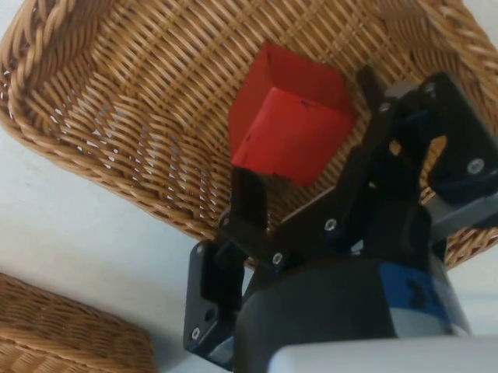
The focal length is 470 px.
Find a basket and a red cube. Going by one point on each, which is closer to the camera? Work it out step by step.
Basket: pixel (118, 88), depth ≈ 27.5 cm
Red cube: pixel (291, 114), depth ≈ 23.3 cm
Comparison: 23.3 < 27.5
Answer: red cube
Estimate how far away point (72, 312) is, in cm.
43.2
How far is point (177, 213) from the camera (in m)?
0.278
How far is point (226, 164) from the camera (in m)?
0.317
